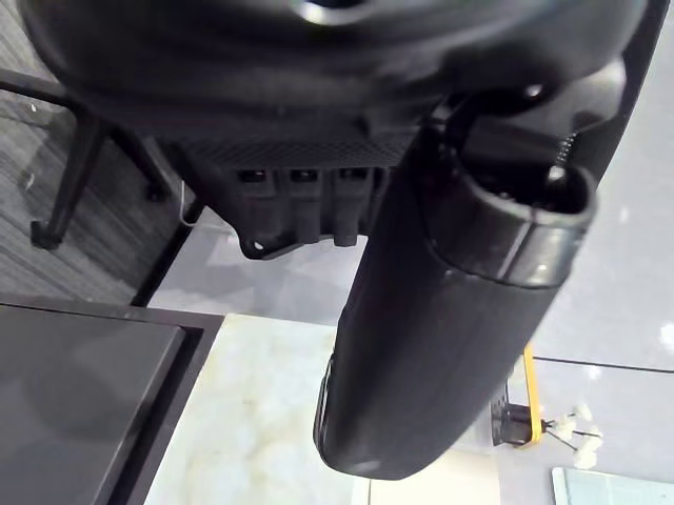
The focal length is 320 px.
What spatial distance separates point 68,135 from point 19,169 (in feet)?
0.460

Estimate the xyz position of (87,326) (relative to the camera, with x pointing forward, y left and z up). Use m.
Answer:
(0.319, 0.265, -0.062)

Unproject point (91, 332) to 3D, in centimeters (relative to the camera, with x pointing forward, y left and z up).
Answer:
(31.4, 25.7, -6.7)

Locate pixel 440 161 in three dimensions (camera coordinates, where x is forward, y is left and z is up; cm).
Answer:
(5.0, -1.4, 1.6)

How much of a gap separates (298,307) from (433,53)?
33.10 inches

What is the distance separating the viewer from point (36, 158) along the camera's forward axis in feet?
2.207

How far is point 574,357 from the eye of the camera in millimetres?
720

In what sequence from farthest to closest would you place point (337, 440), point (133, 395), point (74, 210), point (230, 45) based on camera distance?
point (74, 210)
point (133, 395)
point (337, 440)
point (230, 45)

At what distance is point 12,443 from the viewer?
0.837ft

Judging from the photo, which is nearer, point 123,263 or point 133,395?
point 133,395

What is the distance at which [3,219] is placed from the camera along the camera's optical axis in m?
0.626

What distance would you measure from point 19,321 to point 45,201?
52.9cm

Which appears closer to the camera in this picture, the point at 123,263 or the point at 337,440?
the point at 337,440

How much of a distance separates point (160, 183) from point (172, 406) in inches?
35.04

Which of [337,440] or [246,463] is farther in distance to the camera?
[246,463]

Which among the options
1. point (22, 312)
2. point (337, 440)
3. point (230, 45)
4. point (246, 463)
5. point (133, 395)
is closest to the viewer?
point (230, 45)

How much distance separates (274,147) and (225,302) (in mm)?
893

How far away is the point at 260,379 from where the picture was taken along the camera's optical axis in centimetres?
27.0

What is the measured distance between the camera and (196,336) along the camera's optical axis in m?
0.305

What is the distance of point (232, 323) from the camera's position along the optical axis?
305 millimetres

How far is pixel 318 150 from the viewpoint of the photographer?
2.98 inches

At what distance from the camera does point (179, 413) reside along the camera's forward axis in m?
0.259

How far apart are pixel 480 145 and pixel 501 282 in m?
0.022
